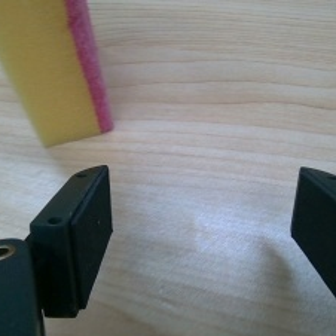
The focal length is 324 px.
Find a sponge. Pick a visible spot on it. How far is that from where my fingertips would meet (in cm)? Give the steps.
Where the fingertips would meet: pixel (201, 197), depth ~ 11.2 cm
Sponge: pixel (43, 67), depth ~ 10.7 cm
Forward = object depth - fingertip depth = 10.7 - 11.2 = -0.5 cm
Right of the fingertips ~ -5.3 cm
Down from the fingertips ~ -4.3 cm
Total distance = sqrt(forward**2 + right**2 + down**2) = sqrt((-0.5)**2 + (-5.3)**2 + (-4.3)**2) = 6.8 cm
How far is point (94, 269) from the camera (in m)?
0.080
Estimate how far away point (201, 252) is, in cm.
11.5
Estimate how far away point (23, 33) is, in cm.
9.6
